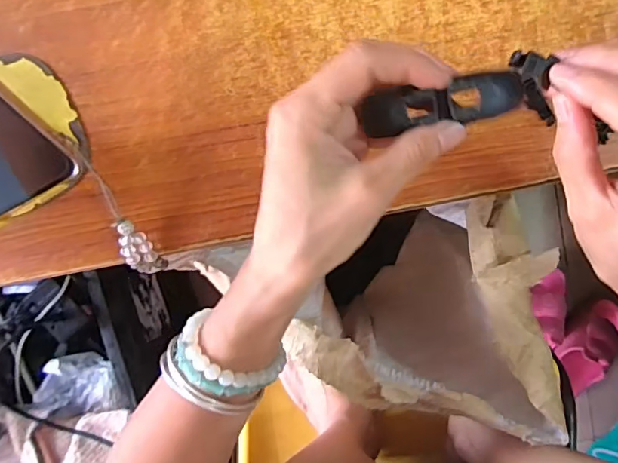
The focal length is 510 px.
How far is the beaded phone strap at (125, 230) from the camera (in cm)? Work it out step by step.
Edges: (73, 151), (165, 270)
Real size ≈ 9.1 cm
Size in the image = √((165 − 73)² + (270 − 151)²) = 150 px
Distance from the camera = focal length × real size / size in the image = 510 × 9.1 / 150 = 30.9 cm
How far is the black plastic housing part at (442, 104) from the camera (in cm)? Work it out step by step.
Edges: (357, 118), (524, 90)
Real size ≈ 7.6 cm
Size in the image = √((524 − 357)² + (118 − 90)²) = 169 px
Distance from the camera = focal length × real size / size in the image = 510 × 7.6 / 169 = 22.9 cm
